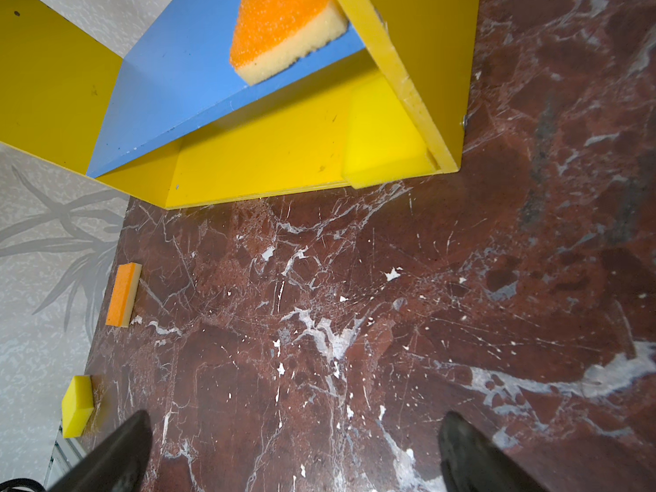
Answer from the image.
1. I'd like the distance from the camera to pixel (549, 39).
I'd estimate 23.9 cm.
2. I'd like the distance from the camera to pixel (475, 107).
I'd estimate 25.6 cm.
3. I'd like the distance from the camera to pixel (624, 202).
I'd estimate 19.2 cm.
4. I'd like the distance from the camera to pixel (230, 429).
I'd estimate 31.1 cm.
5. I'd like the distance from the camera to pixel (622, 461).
I'd estimate 16.3 cm.
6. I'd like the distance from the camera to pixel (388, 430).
I'd estimate 22.5 cm.
